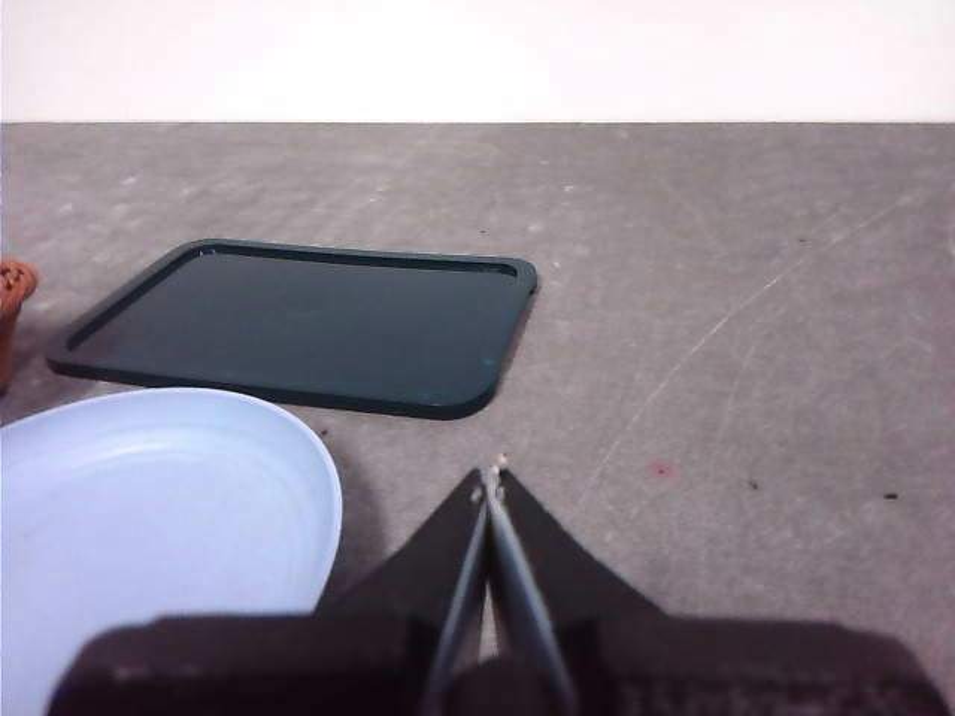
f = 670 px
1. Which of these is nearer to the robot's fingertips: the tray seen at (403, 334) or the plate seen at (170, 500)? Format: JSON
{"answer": "plate"}
